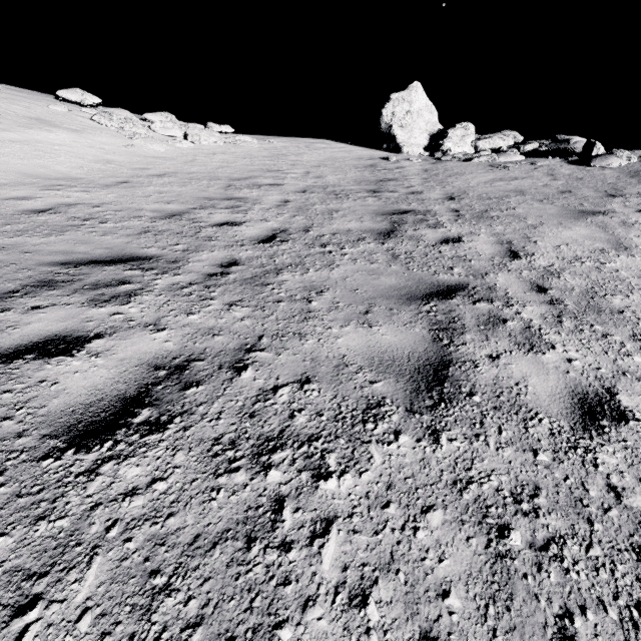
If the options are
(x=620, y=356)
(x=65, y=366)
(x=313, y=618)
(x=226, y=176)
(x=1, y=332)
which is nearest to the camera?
(x=313, y=618)

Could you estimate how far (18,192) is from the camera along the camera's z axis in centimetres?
651

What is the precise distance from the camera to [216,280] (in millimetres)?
3871

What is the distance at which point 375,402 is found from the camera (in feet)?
7.31

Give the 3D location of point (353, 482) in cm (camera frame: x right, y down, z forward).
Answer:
(17, 86, 171)

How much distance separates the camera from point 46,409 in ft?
6.46

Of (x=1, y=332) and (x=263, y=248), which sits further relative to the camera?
(x=263, y=248)

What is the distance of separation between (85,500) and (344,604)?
49.8 inches

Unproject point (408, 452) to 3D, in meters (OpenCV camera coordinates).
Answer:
(0.52, 0.78, 1.89)

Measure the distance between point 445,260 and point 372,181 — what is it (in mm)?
6786

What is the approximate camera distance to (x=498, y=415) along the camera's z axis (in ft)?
7.21

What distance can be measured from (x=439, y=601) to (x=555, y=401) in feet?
5.71

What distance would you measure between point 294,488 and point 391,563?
54 centimetres

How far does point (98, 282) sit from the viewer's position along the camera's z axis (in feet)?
11.5

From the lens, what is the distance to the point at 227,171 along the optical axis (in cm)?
1059

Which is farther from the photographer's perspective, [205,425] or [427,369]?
[427,369]

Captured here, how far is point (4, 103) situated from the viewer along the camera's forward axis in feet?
37.3

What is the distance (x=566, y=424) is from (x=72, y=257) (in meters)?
5.33

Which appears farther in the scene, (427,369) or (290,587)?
(427,369)

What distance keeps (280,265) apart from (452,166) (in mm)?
11365

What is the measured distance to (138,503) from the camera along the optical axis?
1530 mm

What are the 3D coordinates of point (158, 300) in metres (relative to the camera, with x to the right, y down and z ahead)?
(-1.66, -0.20, 3.29)

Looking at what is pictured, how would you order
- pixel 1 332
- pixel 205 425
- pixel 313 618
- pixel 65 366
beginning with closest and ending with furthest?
pixel 313 618
pixel 205 425
pixel 65 366
pixel 1 332
